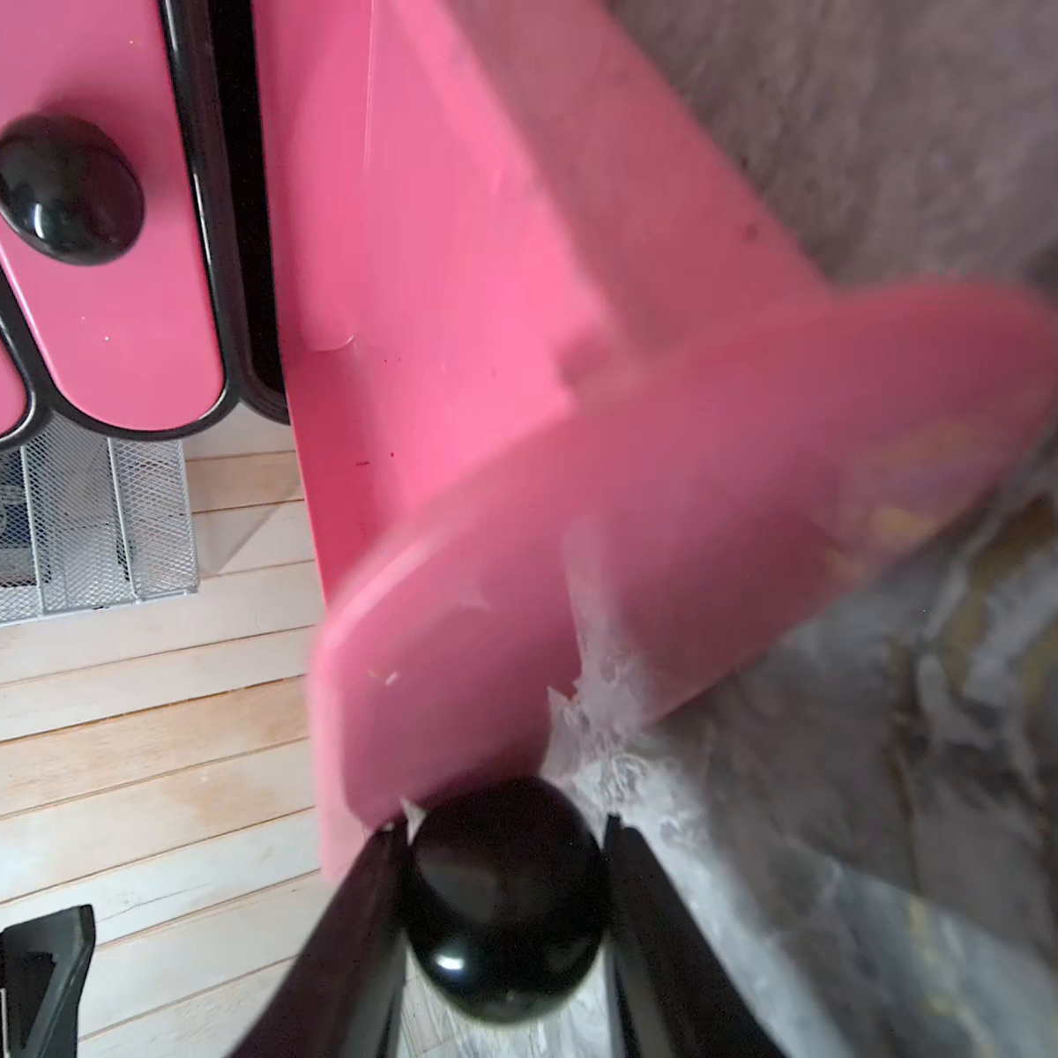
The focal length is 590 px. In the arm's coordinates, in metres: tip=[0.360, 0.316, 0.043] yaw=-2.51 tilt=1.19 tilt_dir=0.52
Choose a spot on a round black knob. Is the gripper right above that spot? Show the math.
Round black knob: pixel (63, 185)
Going straight down, the gripper lands at: (681, 799)
Offset right in the picture ≈ -0.119 m
Offset up in the picture ≈ 0.100 m
Picture right, in the arm's axes = (cos(yaw), sin(yaw)) = (cos(-2.51), sin(-2.51)) = (-0.807, -0.590)
Picture up, in the arm's axes = (-sin(yaw), cos(yaw)) = (0.590, -0.807)
Move = offset right × picture right + offset up × picture up = -0.119 × (-0.807, -0.590) + 0.100 × (0.590, -0.807) = (0.155, -0.010) m
Target = tip + move = (0.360, 0.316) + (0.155, -0.010) = (0.515, 0.306) m
Length of the move = √(0.155² + (-0.010)²) = 0.155 m
Lined up (within 0.02 m)? 0.155 ≥ 0.02, so no
